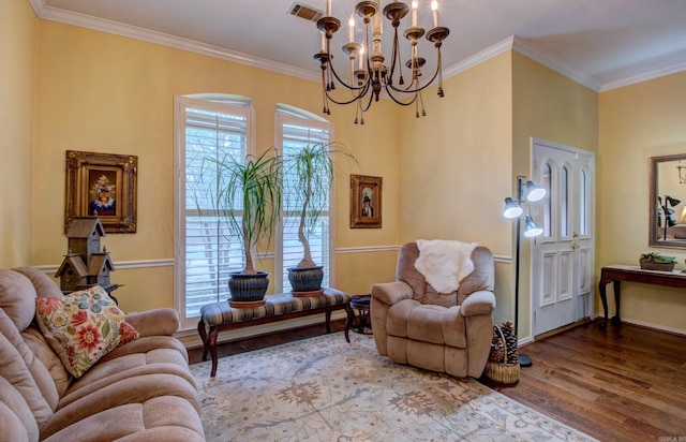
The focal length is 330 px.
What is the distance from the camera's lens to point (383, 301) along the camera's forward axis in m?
2.90

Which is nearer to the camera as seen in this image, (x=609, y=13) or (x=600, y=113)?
(x=609, y=13)

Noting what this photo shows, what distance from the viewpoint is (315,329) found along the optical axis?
376 cm

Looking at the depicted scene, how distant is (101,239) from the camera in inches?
113

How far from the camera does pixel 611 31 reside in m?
3.02

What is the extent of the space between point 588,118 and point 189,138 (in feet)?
15.2

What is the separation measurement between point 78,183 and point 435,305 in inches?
130

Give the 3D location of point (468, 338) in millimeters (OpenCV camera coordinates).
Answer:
(950, 885, 2492)

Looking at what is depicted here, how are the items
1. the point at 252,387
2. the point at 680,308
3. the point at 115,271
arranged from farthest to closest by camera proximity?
the point at 680,308, the point at 115,271, the point at 252,387

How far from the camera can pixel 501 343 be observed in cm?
260

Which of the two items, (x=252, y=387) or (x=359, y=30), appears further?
(x=359, y=30)

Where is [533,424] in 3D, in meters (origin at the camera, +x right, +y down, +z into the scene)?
(1.17, 1.25, 2.03)

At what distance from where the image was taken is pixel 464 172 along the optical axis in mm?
3674

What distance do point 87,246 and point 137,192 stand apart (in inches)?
29.4

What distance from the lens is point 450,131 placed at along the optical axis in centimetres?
383

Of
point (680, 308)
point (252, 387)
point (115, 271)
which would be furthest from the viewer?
point (680, 308)

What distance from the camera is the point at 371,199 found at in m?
4.38

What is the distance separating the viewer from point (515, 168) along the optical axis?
3219 mm

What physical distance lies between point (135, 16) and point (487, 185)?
142 inches

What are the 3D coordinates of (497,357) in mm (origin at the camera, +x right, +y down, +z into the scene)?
(1209, 1067, 2580)

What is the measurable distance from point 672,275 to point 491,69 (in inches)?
109

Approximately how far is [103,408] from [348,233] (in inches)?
122

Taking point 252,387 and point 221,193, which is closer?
point 252,387
